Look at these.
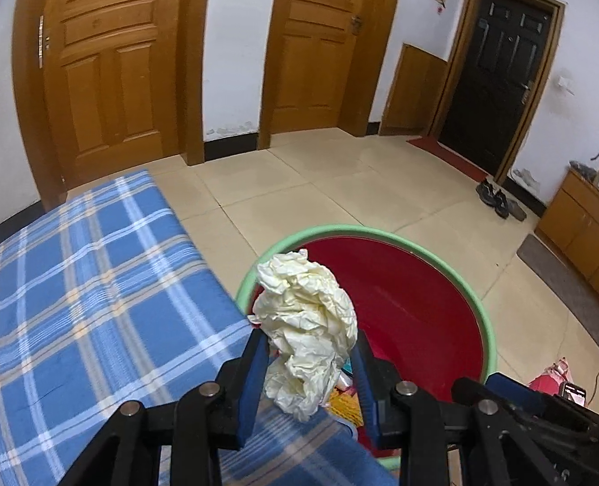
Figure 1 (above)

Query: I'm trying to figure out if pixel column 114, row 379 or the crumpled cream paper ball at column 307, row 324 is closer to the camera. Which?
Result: the crumpled cream paper ball at column 307, row 324
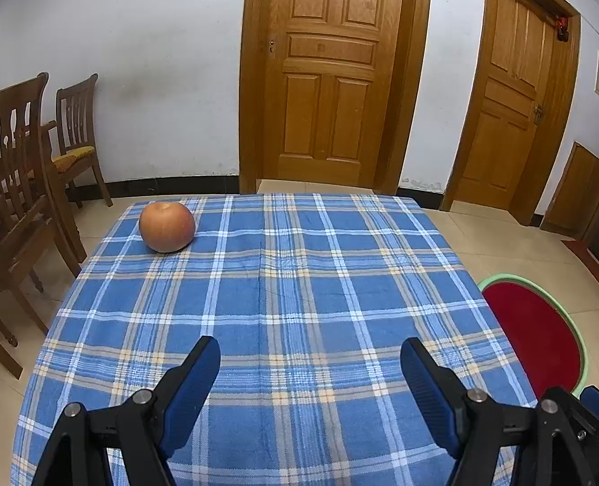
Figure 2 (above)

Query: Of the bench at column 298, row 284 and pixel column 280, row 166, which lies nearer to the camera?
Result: the bench at column 298, row 284
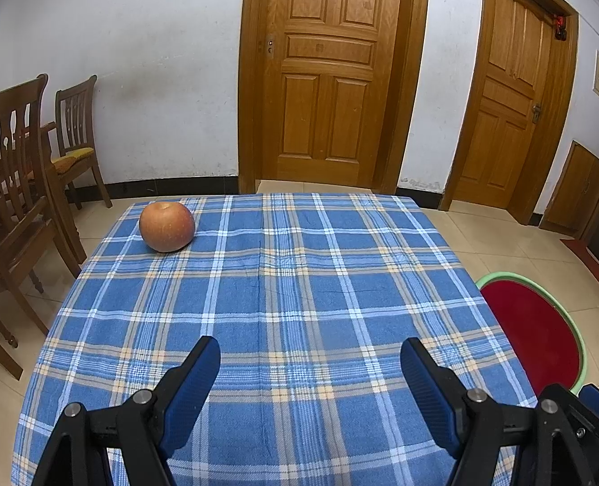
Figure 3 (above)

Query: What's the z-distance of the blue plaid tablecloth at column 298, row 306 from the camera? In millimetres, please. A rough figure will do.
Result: 280mm
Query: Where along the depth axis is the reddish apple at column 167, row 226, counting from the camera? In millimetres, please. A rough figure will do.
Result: 316mm
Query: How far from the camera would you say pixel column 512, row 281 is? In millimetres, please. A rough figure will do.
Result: 360mm
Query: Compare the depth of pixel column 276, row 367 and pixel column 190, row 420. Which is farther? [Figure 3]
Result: pixel column 276, row 367
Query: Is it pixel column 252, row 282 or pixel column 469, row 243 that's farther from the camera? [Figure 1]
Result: pixel column 469, row 243
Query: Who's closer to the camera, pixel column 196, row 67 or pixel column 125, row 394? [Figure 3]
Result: pixel column 125, row 394
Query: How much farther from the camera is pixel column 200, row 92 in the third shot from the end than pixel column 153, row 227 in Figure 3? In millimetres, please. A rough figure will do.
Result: 900mm
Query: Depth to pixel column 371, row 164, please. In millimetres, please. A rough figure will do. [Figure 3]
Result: 1789mm
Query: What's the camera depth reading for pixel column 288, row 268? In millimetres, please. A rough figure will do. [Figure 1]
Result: 99mm
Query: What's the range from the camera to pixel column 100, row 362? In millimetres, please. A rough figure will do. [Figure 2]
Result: 201mm
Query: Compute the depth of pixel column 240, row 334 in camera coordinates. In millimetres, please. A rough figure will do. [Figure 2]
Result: 248mm
